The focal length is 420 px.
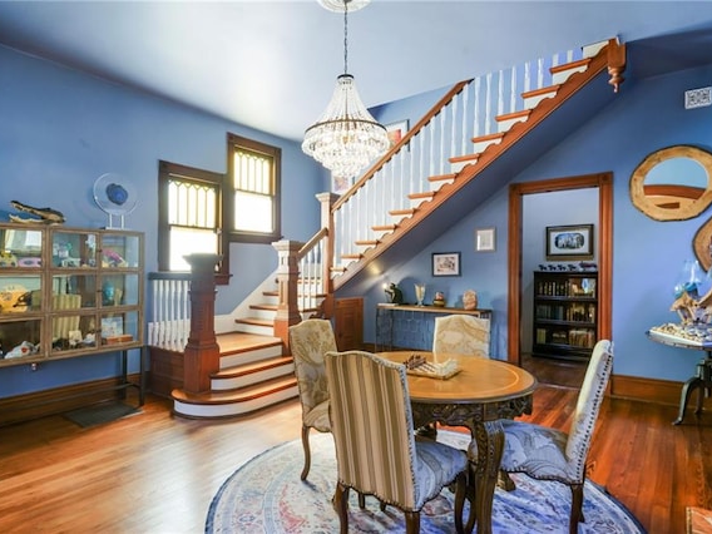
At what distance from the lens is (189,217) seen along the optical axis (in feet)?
16.6

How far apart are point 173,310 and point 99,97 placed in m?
2.23

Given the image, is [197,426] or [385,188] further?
[385,188]

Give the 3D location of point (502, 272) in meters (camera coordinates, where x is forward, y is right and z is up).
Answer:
(5.20, 1.77, -0.07)

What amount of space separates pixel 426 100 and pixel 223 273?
3.85 metres

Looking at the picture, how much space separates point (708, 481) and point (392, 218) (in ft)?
12.2

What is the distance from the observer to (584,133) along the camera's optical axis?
182 inches

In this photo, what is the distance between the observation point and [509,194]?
512 centimetres

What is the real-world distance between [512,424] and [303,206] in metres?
4.90

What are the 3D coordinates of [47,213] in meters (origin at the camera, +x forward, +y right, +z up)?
(3.50, -2.61, 0.45)

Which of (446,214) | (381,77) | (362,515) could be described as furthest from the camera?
(446,214)

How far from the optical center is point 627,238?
437cm

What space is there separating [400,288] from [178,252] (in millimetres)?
2957

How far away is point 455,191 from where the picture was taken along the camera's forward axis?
4561 mm

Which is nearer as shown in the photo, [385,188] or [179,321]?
[179,321]

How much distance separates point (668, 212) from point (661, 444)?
2.19m

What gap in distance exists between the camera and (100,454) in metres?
2.93

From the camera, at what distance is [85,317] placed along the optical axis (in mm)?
3773

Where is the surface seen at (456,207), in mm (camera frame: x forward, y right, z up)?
(5093, 1198, 709)

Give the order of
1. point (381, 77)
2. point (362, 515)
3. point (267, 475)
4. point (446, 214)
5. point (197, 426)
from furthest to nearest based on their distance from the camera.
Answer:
point (446, 214) → point (381, 77) → point (197, 426) → point (267, 475) → point (362, 515)

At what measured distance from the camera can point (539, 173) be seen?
4901 millimetres

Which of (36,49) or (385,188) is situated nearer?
(36,49)

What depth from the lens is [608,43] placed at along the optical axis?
3.54 metres
